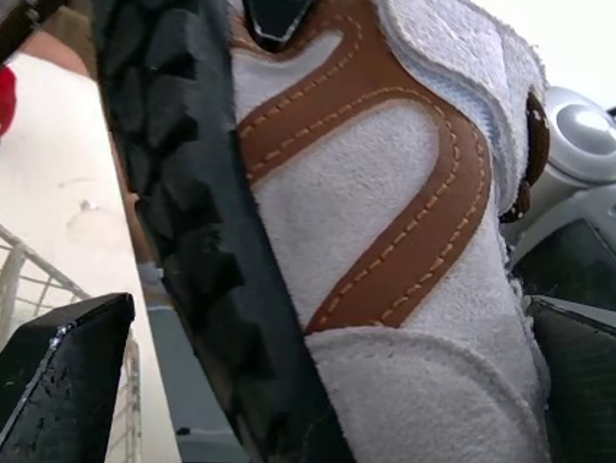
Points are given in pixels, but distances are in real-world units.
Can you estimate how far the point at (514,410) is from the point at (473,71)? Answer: Around 0.05 m.
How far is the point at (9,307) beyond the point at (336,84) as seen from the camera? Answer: Around 0.13 m.
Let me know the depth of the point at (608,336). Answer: Around 0.08 m.
